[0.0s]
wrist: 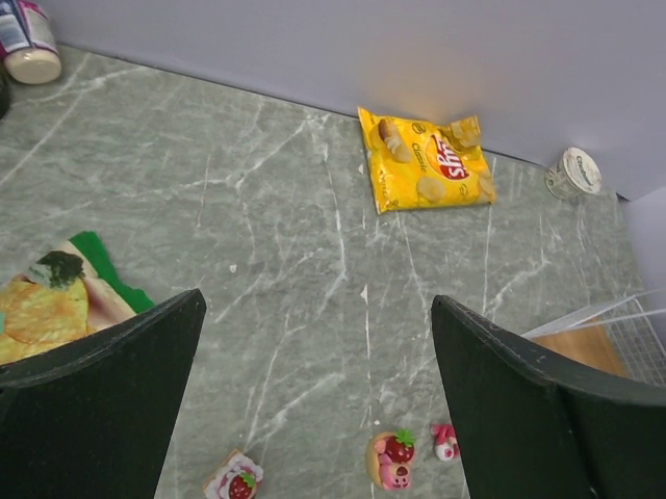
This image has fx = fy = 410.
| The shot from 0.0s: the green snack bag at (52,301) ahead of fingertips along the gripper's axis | 0.100 m |
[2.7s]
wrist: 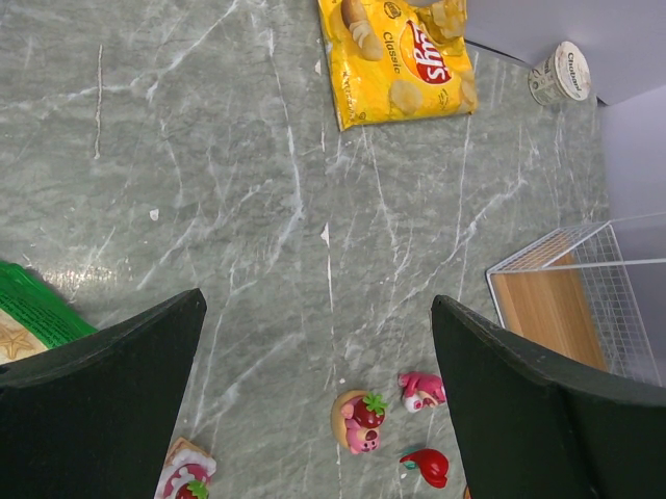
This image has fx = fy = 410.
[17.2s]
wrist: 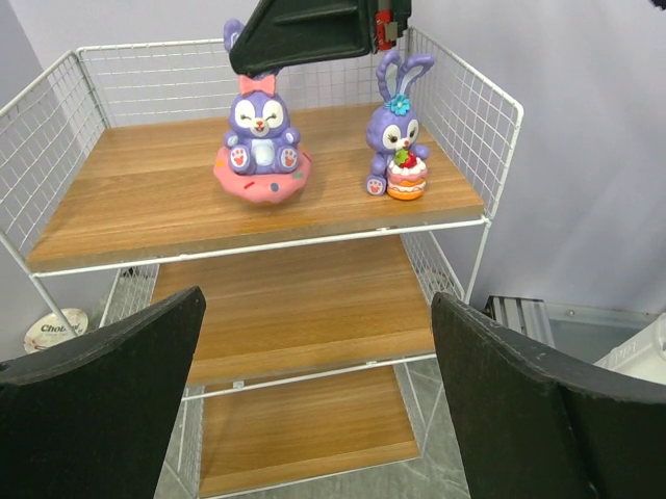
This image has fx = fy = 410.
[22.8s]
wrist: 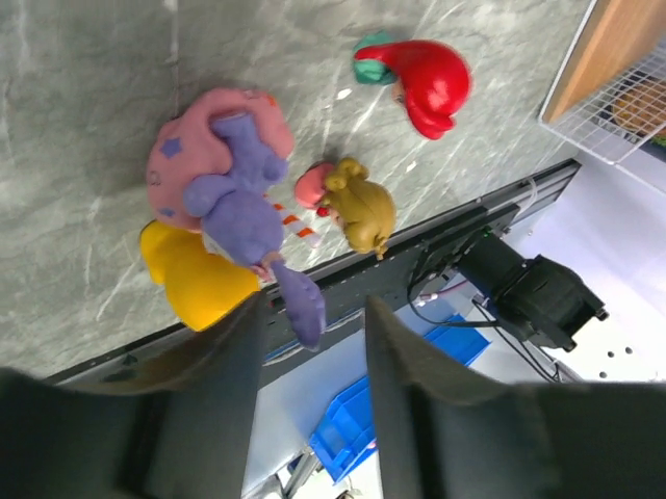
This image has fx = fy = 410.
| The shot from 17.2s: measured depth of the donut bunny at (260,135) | 0.242 m |
